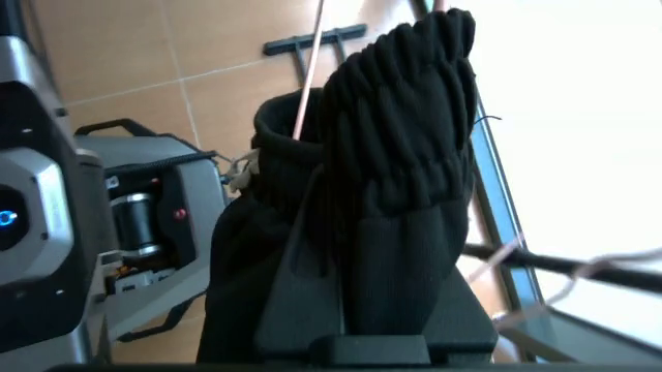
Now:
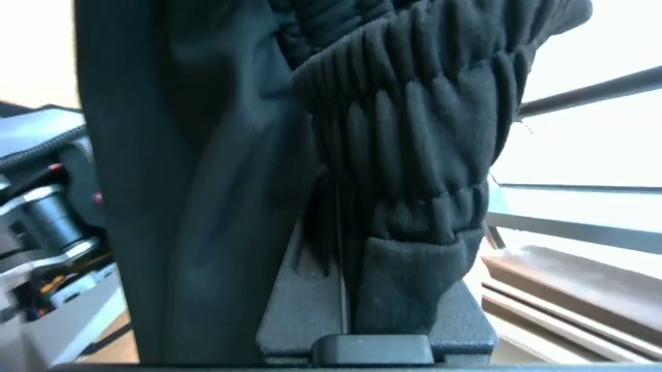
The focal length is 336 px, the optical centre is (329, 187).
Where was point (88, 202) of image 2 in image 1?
[169, 215]
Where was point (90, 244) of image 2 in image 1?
[155, 249]
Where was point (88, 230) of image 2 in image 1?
[158, 238]
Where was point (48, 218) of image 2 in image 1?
[135, 219]
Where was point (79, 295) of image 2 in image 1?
[134, 287]
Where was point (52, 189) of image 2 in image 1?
[145, 197]
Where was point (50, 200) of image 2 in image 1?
[141, 205]
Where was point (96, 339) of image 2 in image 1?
[132, 331]
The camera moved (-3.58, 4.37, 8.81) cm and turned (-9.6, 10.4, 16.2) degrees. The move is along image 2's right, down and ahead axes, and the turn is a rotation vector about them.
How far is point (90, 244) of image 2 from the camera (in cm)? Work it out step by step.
In image 1: (155, 249)
Lens distortion: small
Corrected for the turn = (155, 249) rotated by (9.6, -10.4, -16.2) degrees = (96, 255)
Shift in y = 255 − 244 = 11 px
Pixels from centre = 255 − 187 = 68 px
Depth = (focal length × move down − pixels from centre × move ahead) / shift = (336 × 4.37 − 68 × 8.81) / 11 = (1468.32 − 599.08) / 11 = 869.24 / 11 = 79.0 cm
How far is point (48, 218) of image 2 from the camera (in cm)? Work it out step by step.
In image 1: (135, 219)
Lens distortion: too large to triangulate
Depth by eye ≈ 76.4 cm
